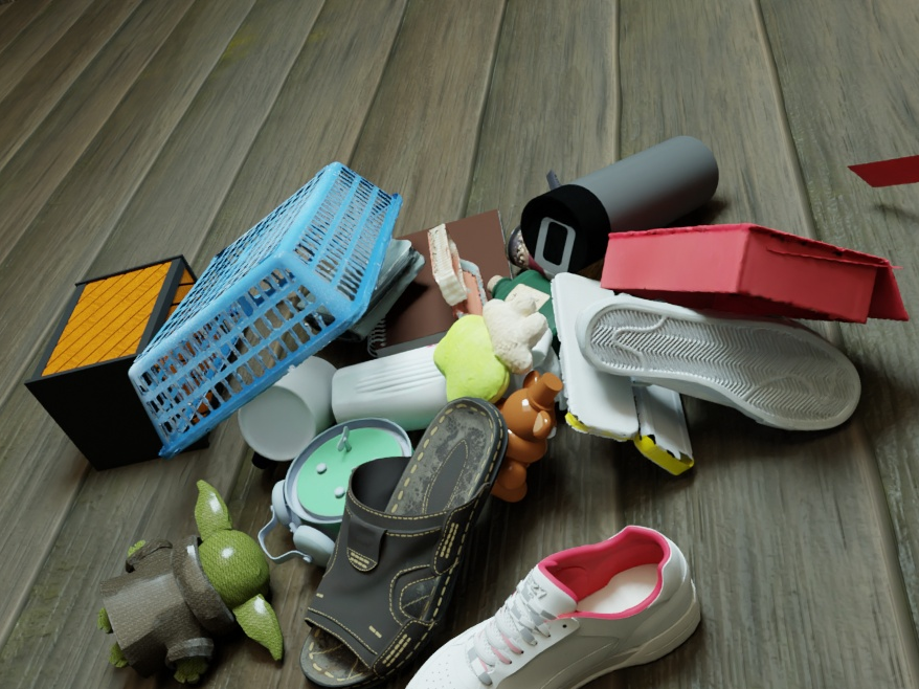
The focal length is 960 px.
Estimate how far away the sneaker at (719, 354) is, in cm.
80.7
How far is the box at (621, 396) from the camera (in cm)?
85.7
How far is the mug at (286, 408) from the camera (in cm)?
96.0
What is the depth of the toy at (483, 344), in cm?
83.1
